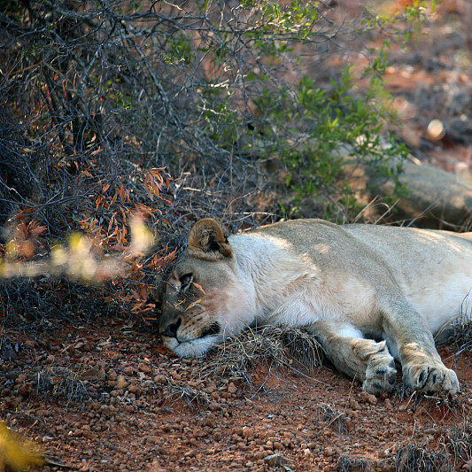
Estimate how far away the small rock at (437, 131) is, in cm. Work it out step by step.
Edge pixels: (435, 118), (435, 141)
True span ≈ 31.3 cm
Apparent span = 141 - 118 = 23 px
Focal length ≈ 1260 px
Distance = focal length × true span / apparent span = 1260 × 31.3 / 23 = 1714.7 cm
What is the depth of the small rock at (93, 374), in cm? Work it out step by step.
Edge pixels: (81, 376), (104, 372)
True span ≈ 12.4 cm
Apparent span = √((104 - 81)² + (376 - 372)²) = 23 px
Distance = focal length × true span / apparent span = 1260 × 12.4 / 23 = 679.3 cm
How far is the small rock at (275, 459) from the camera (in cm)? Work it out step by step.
Edge pixels: (263, 460), (287, 460)
True span ≈ 10.4 cm
Apparent span = 287 - 263 = 24 px
Distance = focal length × true span / apparent span = 1260 × 10.4 / 24 = 546.0 cm
